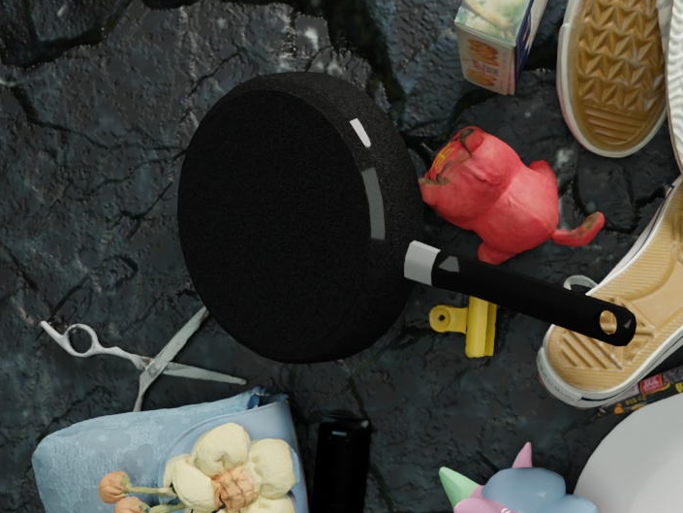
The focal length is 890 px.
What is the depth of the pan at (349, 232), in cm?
58.1
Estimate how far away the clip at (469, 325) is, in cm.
65.3
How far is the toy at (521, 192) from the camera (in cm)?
61.6
